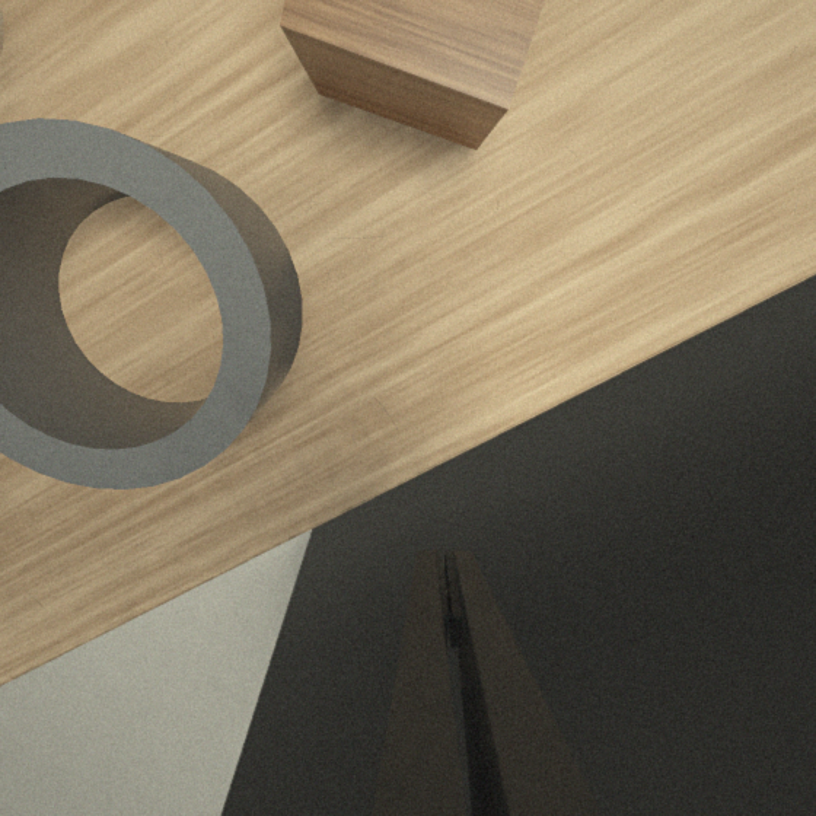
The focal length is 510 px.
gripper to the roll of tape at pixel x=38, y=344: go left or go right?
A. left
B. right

A

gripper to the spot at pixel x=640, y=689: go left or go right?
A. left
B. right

B

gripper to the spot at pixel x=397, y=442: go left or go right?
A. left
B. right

A

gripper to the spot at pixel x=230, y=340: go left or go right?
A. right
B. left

B

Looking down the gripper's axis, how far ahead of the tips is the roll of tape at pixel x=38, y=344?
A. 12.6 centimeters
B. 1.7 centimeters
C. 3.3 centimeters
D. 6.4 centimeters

D

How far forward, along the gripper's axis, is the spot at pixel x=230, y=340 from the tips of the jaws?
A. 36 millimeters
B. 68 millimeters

A

